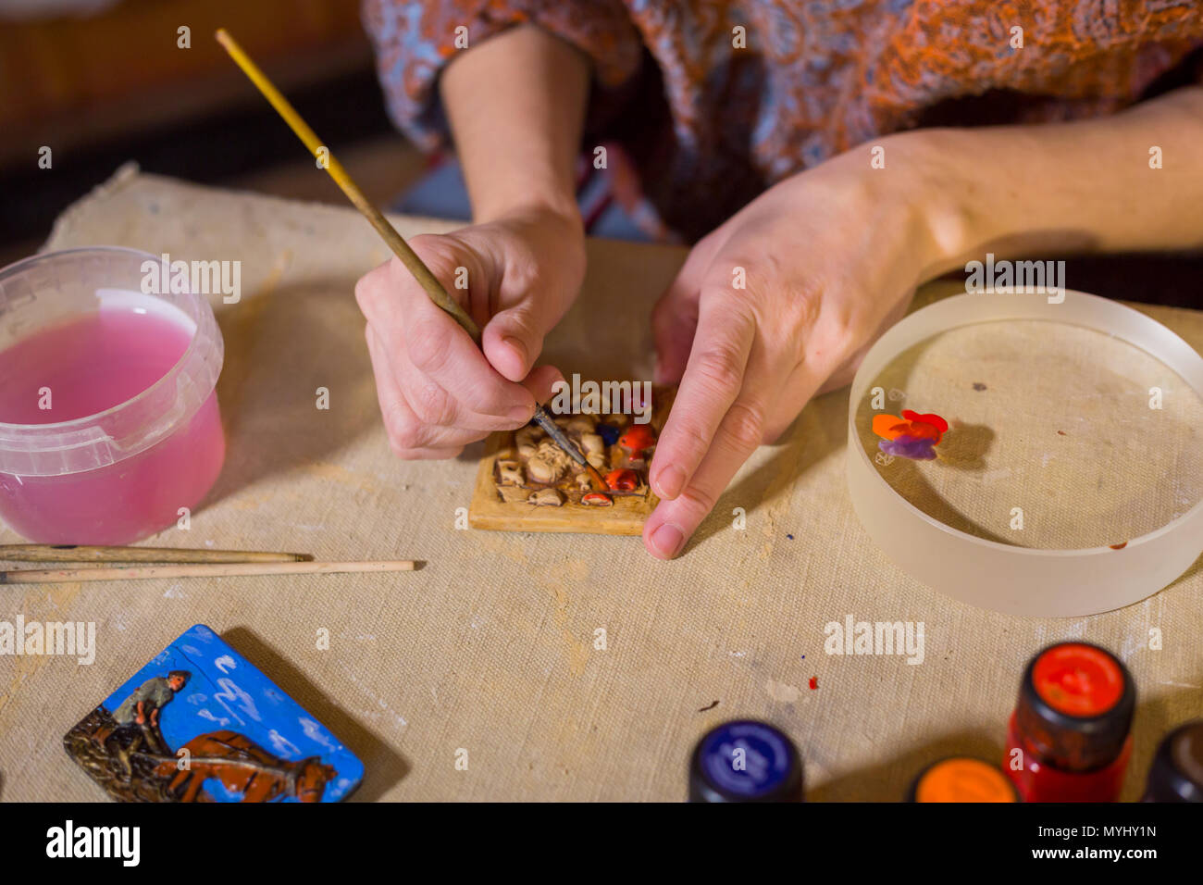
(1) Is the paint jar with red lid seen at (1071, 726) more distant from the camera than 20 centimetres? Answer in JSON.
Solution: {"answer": true}
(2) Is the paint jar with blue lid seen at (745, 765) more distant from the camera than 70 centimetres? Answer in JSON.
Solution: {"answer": false}
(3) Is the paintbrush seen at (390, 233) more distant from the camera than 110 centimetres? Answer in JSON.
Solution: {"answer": false}
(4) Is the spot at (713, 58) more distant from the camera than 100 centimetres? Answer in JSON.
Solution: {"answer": false}
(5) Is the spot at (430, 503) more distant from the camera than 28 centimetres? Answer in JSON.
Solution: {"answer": true}
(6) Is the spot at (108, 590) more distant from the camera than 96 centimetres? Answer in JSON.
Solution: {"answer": false}
